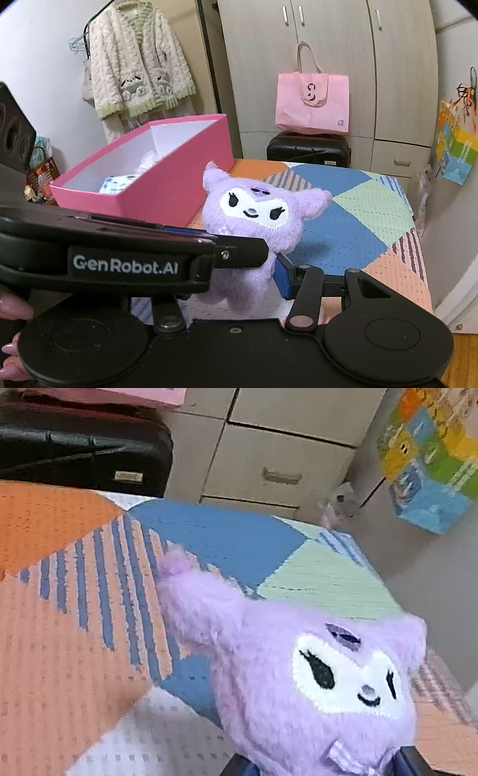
Question: camera to the surface at (361, 536) distance pls
Use millimetres. Digits only.
Answer: 1247

Question: What's farther from the viewpoint: the purple plush at (316, 697) or the patterned mat at (48, 653)?
Answer: patterned mat

Question: camera to the surface at (378, 770) distance pls
Use millimetres. Digits only.
Answer: 141

Question: Checking: how far is the surface at (83, 504) from my camera right now (millimetres)? Digits only.
Answer: 403

Question: Give me the direct distance from the patterned mat at (48, 653) to the purple plush at (316, 697). Use millimetres. Digits only.
Answer: 181

Question: Need depth of the surface at (339, 733) from the camera. Use millimetres. Digits only.
Answer: 139

Question: Need depth of the surface at (395, 639) from the camera. Use millimetres. Digits only.
Answer: 178

